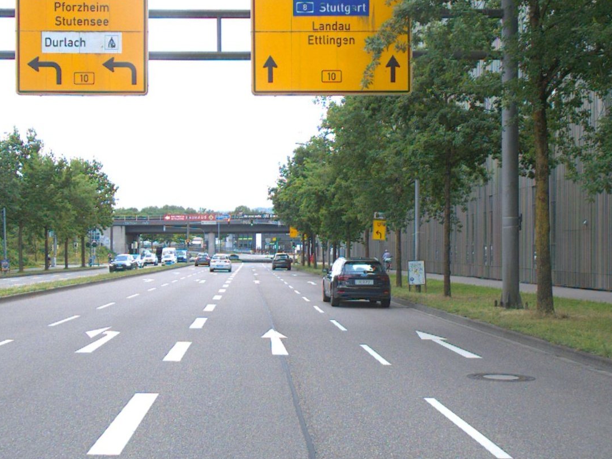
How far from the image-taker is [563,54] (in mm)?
20322

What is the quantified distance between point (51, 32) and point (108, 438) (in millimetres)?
17036

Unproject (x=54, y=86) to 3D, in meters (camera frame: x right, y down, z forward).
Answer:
(-6.20, -3.36, 22.57)

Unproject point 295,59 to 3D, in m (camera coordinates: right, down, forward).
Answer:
(-0.27, -4.03, 22.94)

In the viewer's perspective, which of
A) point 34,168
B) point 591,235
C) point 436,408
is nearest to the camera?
point 436,408

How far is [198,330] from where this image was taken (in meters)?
18.2

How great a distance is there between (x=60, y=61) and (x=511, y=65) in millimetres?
11229

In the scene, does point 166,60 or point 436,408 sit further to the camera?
point 166,60

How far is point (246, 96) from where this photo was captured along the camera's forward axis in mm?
23206

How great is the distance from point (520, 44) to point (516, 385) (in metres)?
9.89

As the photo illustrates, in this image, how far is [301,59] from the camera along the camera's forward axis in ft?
75.3

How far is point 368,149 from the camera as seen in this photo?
41.8m

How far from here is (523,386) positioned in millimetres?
10937

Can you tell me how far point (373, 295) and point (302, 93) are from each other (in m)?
6.50

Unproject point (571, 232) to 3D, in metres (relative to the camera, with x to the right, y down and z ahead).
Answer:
(10.85, 0.14, 38.15)

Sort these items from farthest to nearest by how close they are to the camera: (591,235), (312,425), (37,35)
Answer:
1. (591,235)
2. (37,35)
3. (312,425)

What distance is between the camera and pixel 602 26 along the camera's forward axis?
59.5ft

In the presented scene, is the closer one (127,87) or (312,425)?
(312,425)

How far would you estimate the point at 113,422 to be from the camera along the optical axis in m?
8.17

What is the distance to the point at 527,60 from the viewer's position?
19.0 metres

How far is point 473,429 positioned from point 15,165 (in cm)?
7447

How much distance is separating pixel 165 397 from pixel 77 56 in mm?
14826

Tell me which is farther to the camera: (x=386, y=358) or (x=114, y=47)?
(x=114, y=47)
